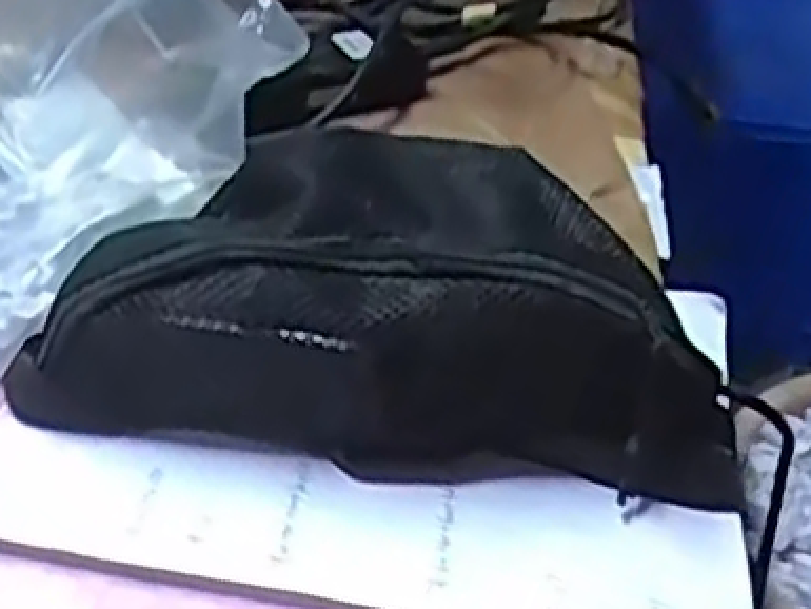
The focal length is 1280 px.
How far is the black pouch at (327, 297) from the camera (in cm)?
52.4
